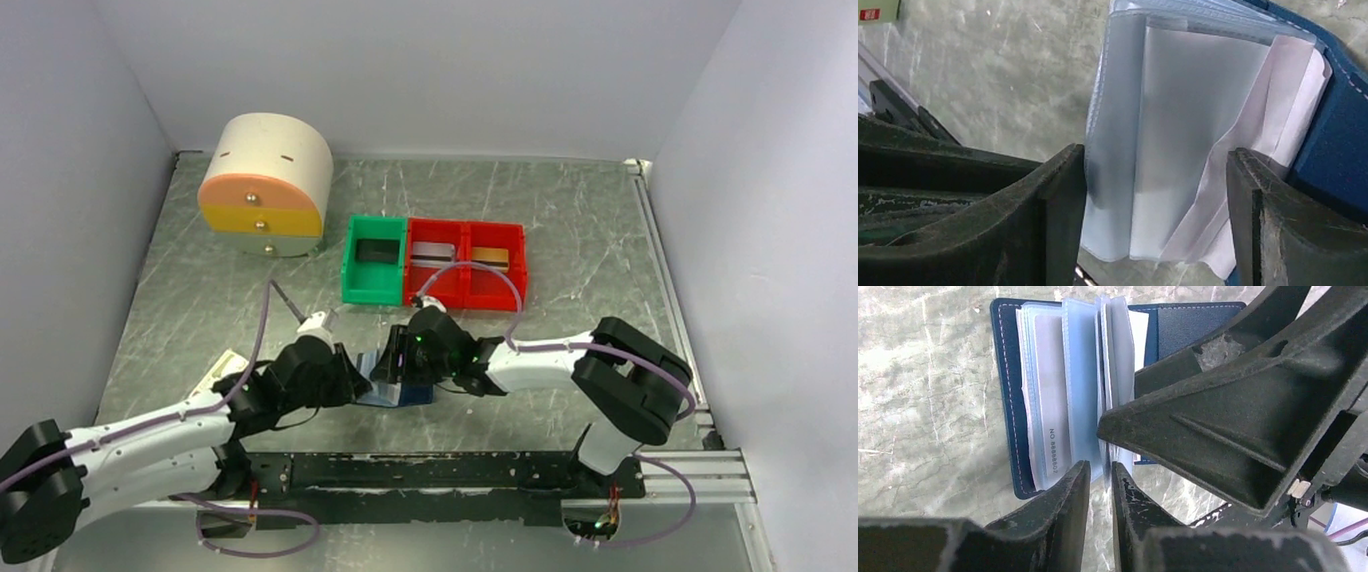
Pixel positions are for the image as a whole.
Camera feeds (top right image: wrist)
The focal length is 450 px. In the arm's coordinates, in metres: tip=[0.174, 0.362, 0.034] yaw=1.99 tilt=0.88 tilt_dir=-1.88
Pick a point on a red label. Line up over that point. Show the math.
Red label: pixel (870, 14)
Where the gripper would land: (1168, 151)
Error right in the image ≈ -0.299 m
Error up in the image ≈ 0.014 m
Image right, in the arm's axes = (cos(yaw), sin(yaw)) = (cos(1.99), sin(1.99)) = (-0.407, 0.913)
Image up, in the arm's axes = (-sin(yaw), cos(yaw)) = (-0.913, -0.407)
Move = error right * image right + error up * image up = -0.299 * (-0.407, 0.913) + 0.014 * (-0.913, -0.407) = (0.109, -0.279) m
Goal = tip + move = (0.174, 0.362) + (0.109, -0.279) = (0.283, 0.083) m
Distance to move = sqrt(0.109^2 + (-0.279)^2) = 0.300 m
Lined up already (within 0.02 m)? 0.300 >= 0.02, so no
